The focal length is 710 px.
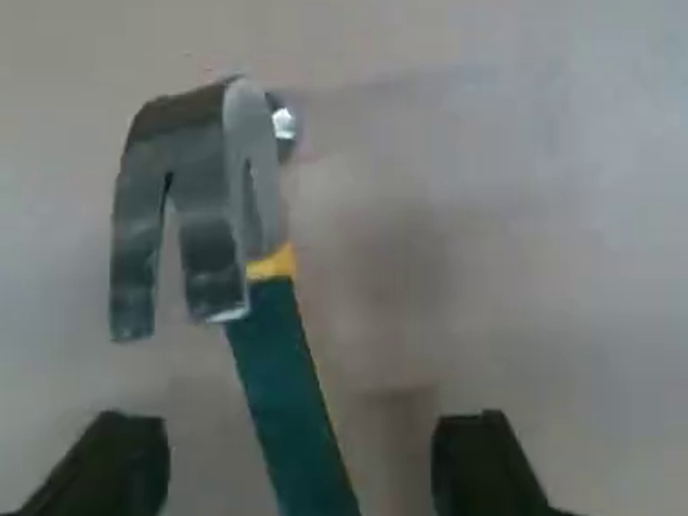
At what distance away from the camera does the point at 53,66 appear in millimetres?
209

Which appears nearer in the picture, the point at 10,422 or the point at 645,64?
the point at 645,64

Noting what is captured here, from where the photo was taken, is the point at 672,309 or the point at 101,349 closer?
the point at 672,309

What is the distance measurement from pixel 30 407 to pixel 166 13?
12.6cm

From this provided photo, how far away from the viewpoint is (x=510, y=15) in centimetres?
19.2

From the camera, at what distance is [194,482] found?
0.214 meters

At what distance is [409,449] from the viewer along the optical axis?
0.205m

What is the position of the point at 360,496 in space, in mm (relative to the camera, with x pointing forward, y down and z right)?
(208, 69, 5)

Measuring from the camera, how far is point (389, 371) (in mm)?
204

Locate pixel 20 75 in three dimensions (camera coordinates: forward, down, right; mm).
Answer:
(211, -56, -98)

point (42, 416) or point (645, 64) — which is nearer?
point (645, 64)

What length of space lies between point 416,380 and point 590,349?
1.92 inches

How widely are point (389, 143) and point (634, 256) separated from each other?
2.93 inches

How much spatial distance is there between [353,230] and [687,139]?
9.5cm

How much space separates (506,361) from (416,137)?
0.068 metres

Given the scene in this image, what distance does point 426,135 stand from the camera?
198mm

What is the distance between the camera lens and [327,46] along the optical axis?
19.9 cm

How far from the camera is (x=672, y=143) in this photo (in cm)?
19.0

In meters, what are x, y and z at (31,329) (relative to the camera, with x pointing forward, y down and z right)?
(0.217, 0.021, -0.095)

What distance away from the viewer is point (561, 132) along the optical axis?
19.3 cm

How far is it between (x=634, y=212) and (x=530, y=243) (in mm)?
29
